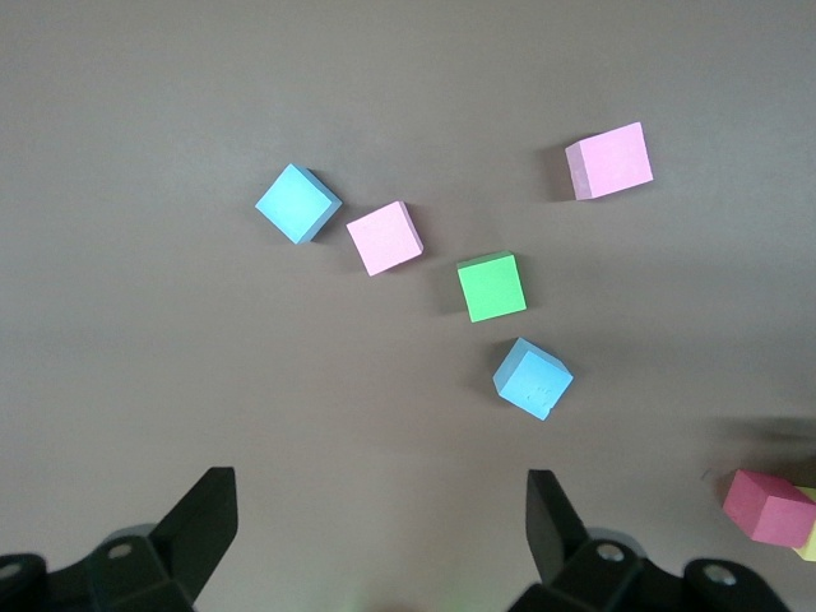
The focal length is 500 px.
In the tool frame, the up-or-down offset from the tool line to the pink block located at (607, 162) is 18.2cm up.
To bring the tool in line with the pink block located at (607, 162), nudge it right.
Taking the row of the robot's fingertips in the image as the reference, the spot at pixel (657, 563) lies below it.
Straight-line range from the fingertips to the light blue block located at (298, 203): 41.2cm.
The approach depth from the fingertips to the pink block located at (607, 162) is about 34.9cm.
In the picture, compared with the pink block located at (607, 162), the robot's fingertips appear lower.
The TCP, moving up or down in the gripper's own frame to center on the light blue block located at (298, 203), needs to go 14.4cm up.
